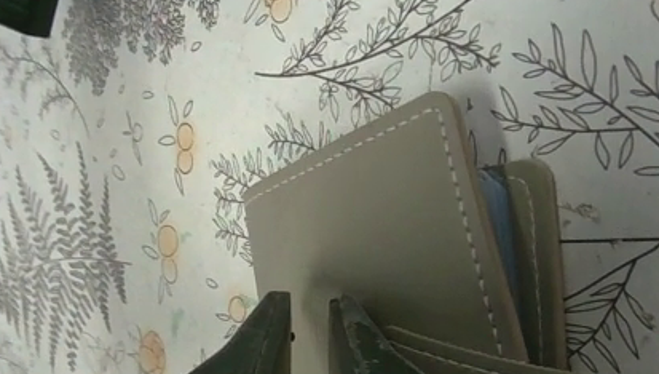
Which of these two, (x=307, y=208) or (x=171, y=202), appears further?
(x=171, y=202)

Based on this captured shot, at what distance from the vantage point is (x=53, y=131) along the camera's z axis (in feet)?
0.977

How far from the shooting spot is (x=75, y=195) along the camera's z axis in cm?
28.4

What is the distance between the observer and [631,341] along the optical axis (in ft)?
0.392

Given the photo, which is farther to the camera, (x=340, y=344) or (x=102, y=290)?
(x=102, y=290)

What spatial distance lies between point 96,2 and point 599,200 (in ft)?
0.680

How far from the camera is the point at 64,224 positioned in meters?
0.292

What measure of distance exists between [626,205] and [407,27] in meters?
0.062

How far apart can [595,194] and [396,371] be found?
0.173 feet

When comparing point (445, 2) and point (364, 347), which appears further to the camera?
point (445, 2)

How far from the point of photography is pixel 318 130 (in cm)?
17.6

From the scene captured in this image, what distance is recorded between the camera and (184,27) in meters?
0.220

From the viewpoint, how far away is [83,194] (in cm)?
27.7

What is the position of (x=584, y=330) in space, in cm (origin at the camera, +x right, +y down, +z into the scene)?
(4.7, 2.6, 12.6)

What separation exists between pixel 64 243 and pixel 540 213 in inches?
8.82

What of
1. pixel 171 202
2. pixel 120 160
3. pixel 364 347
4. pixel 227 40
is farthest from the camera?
pixel 120 160

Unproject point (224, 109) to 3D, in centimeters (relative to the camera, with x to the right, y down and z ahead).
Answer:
(-3.1, -2.3, 20.5)

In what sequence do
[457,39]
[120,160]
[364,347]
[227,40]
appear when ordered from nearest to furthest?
[364,347], [457,39], [227,40], [120,160]

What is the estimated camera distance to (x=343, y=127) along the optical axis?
0.170 meters

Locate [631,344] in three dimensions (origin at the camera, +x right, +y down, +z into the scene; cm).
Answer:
(5.3, 2.7, 12.0)

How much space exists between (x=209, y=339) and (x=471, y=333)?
10.9 cm

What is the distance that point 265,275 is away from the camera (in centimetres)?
17.2

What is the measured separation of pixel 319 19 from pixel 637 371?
108 millimetres
